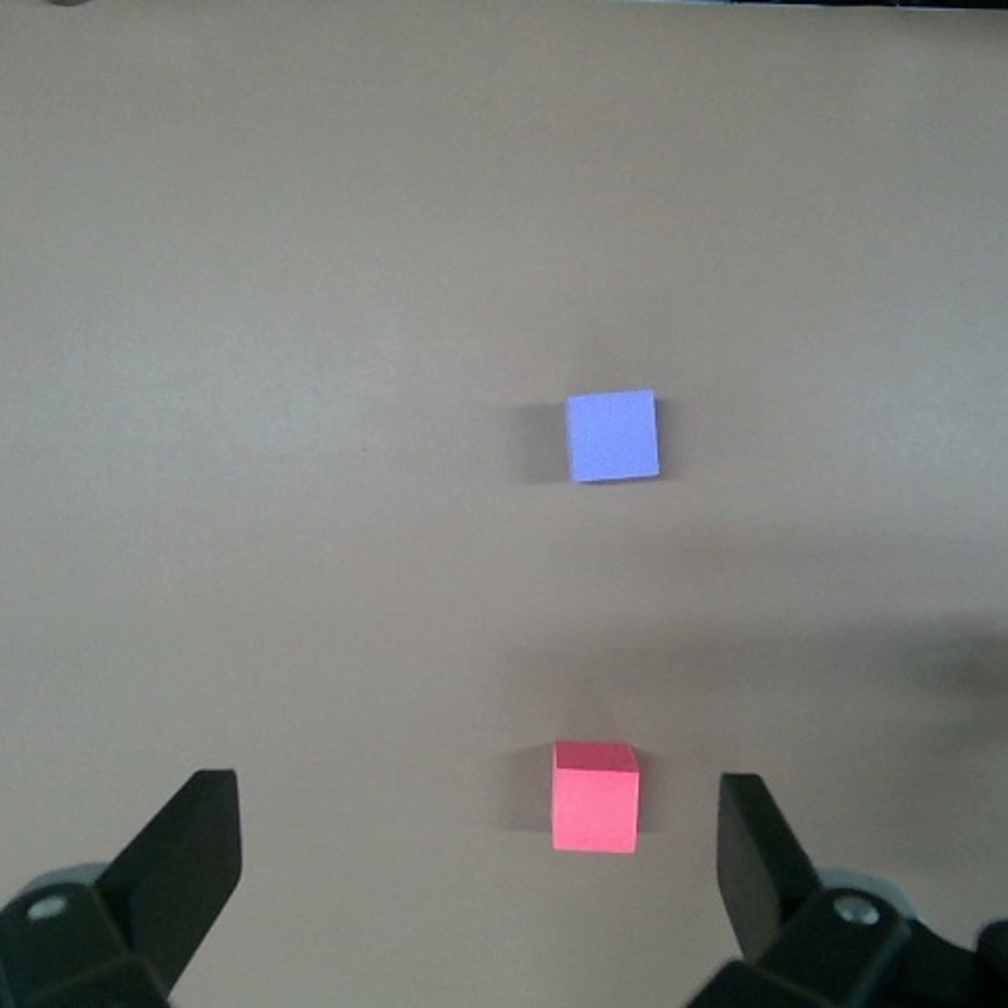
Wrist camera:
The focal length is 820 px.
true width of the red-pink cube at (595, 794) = 63 mm
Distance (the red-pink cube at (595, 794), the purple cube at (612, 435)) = 263 mm
